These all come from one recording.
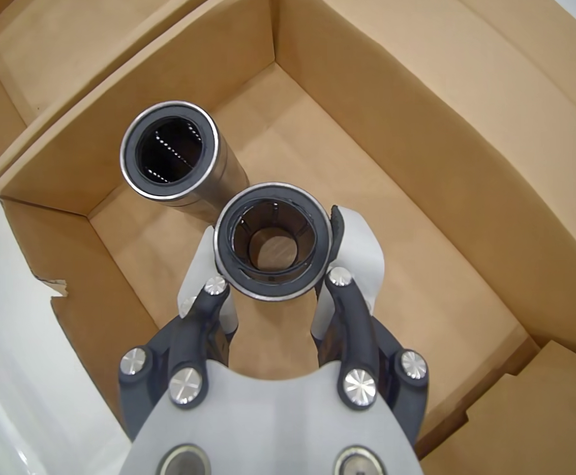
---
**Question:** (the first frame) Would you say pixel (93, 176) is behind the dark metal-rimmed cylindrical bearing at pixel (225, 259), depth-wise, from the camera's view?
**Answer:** yep

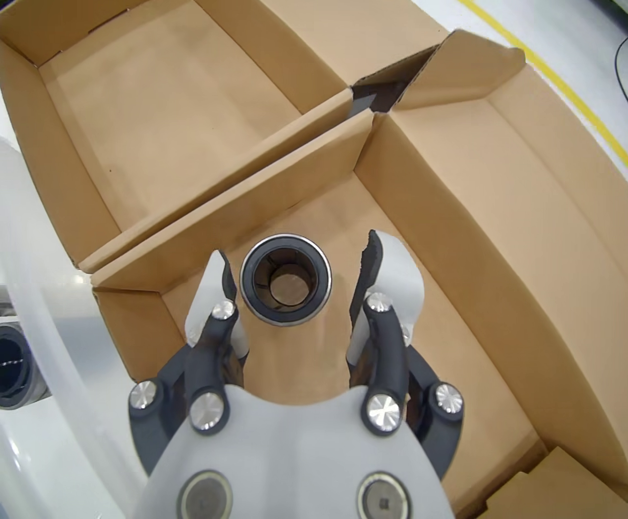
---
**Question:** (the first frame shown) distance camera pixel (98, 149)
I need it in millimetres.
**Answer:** 146 mm

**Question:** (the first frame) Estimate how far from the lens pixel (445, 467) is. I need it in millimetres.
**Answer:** 130 mm

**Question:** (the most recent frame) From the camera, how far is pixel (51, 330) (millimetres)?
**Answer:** 192 mm

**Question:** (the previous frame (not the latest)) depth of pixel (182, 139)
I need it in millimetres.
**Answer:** 123 mm

